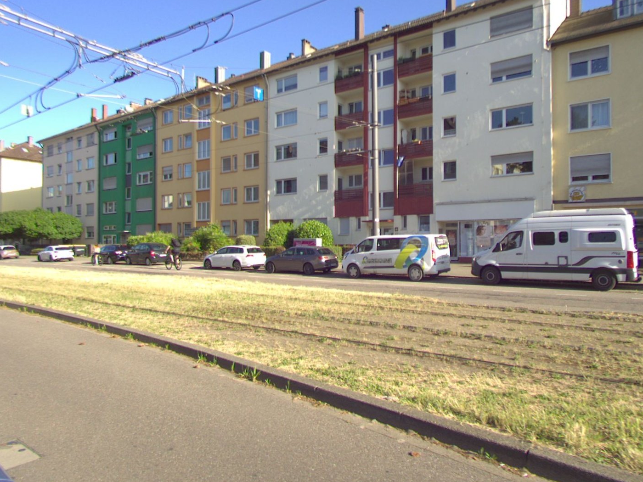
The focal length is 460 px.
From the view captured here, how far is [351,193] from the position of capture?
1379 inches

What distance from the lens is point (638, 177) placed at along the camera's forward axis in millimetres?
22712

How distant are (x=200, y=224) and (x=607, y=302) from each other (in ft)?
117

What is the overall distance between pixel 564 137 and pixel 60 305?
997 inches

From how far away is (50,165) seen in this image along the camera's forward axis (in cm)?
6517

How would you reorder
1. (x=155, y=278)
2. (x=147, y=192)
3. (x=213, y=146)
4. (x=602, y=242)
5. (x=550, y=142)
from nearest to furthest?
(x=155, y=278) < (x=602, y=242) < (x=550, y=142) < (x=213, y=146) < (x=147, y=192)

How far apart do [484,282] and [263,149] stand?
2646cm

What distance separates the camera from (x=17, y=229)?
58267mm

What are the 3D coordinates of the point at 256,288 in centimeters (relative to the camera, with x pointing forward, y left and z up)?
(1145, 160, -115)

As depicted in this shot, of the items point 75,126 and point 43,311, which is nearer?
point 43,311

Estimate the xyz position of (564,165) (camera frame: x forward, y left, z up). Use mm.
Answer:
(24859, -13604, 4103)

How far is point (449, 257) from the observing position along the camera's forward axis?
20.6 metres

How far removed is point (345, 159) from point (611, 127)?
17.1 metres

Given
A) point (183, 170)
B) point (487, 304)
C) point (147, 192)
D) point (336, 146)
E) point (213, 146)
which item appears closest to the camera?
point (487, 304)

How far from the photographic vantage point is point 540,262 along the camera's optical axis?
16538 millimetres

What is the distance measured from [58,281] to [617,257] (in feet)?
58.1

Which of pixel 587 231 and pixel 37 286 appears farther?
pixel 587 231

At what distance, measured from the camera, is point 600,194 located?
2376cm

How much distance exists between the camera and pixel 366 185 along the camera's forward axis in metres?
32.6

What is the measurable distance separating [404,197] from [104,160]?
41.3m

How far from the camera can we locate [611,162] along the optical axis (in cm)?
2343

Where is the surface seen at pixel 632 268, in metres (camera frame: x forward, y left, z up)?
(14.77, -10.38, -0.89)

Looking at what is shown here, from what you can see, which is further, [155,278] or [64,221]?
[64,221]
